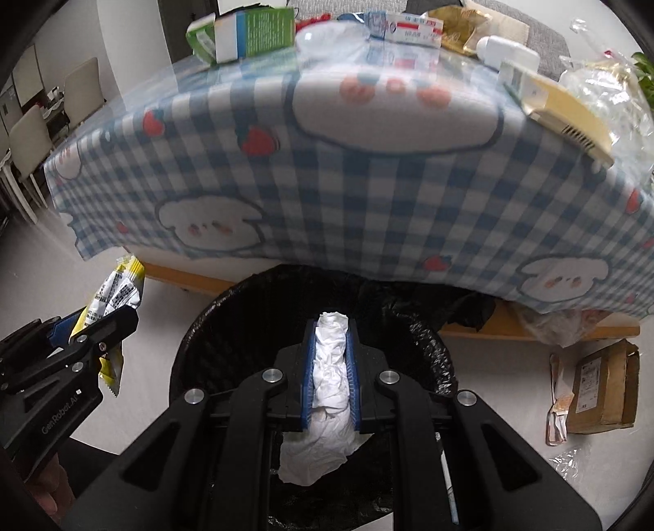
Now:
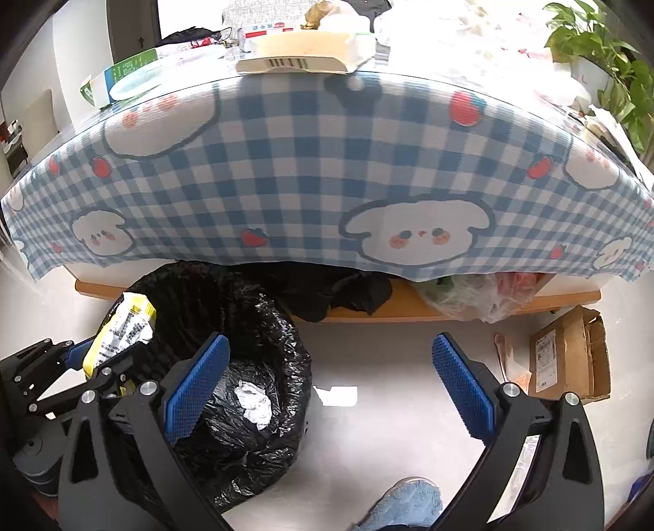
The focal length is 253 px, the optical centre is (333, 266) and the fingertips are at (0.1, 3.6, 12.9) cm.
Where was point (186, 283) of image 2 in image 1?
[308, 287]
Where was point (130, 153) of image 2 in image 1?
[334, 137]
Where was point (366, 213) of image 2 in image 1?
[544, 260]
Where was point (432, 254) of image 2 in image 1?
[564, 294]
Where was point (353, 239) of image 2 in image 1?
[521, 277]
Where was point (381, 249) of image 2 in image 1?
[536, 288]
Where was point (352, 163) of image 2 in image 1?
[561, 223]
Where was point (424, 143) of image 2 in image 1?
[606, 220]
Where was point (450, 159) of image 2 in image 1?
[612, 233]
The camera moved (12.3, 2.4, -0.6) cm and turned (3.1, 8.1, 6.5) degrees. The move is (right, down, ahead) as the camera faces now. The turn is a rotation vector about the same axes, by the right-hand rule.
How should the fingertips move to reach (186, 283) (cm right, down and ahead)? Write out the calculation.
Same point in image 1: (308, 287)
Lens distortion: too large to triangulate
Depth by eye ≈ 28.1 cm
Right of the camera ≈ -18.6 cm
Down from the camera ≈ 2.2 cm
From the fingertips = (right, down, depth) − fingertips = (-18.6, 2.2, 28.1) − (0.1, 3.6, 12.9) = (-18.7, -1.4, 15.2) cm
Would closing now pinch that exact spot? no
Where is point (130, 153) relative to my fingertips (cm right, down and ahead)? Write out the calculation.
Same point in image 1: (334, 137)
Lens distortion: too large to triangulate
Depth by eye ≈ 12.4 cm
Right of the camera ≈ -14.7 cm
Down from the camera ≈ -8.2 cm
From the fingertips = (right, down, depth) − fingertips = (-14.7, -8.2, 12.4) − (0.1, 3.6, 12.9) = (-14.8, -11.8, -0.5) cm
Would closing now pinch that exact spot? no
